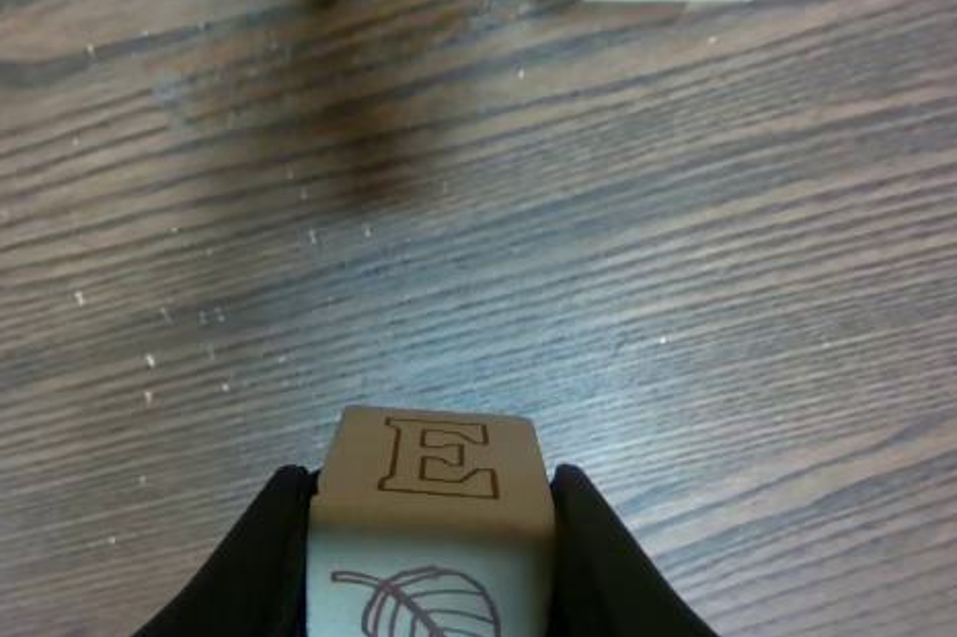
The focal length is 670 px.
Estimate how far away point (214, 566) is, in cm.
6.6
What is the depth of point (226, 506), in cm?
18.5
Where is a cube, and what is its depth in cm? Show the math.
Location: (432, 537)
Edge pixels: (311, 522), (553, 522)
Span in the image = 553 - 311 = 242 px
Actual span ≈ 2.9 cm
Distance = focal length * actual span / span in the image = 670 * 2.9 / 242 = 8.0 cm
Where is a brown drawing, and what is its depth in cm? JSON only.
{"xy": [432, 598], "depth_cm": 7.9}
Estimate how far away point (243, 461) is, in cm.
17.9
